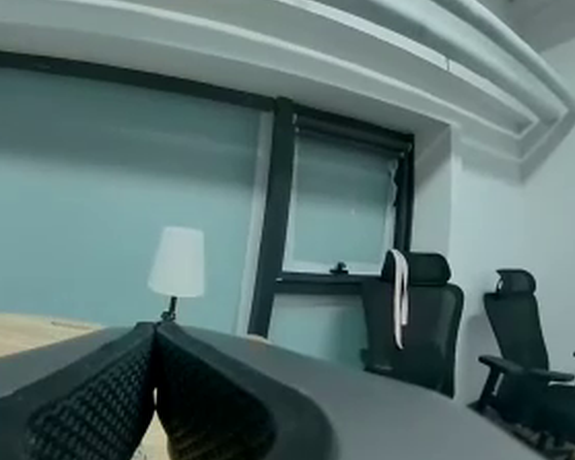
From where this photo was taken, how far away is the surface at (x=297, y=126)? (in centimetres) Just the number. 154.5
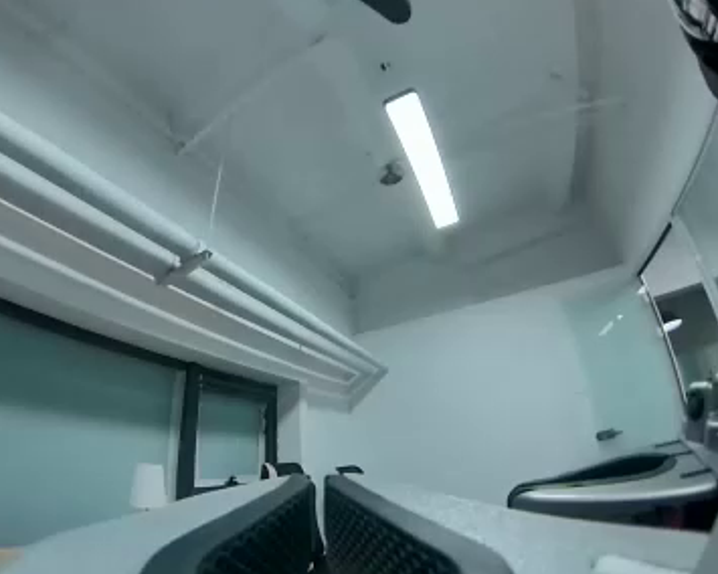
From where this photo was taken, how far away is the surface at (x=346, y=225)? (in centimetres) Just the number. 316.0
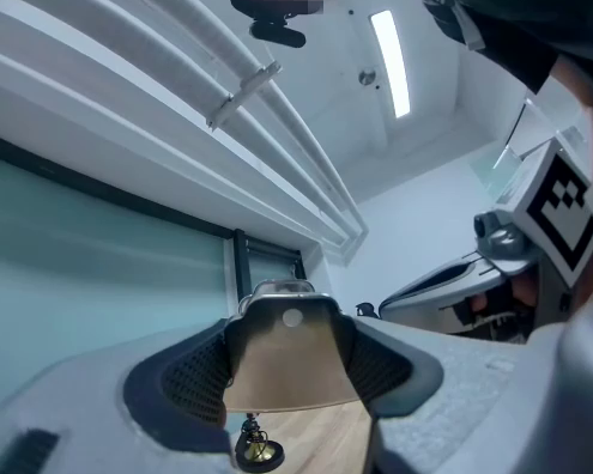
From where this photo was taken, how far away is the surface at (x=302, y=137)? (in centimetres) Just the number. 92.5
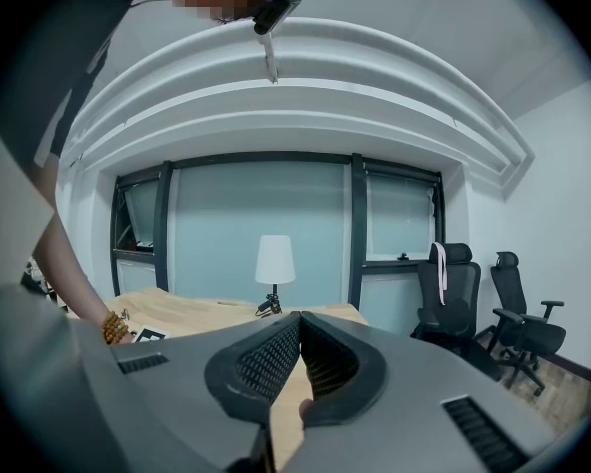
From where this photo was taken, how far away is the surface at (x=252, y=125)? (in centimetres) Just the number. 79.3
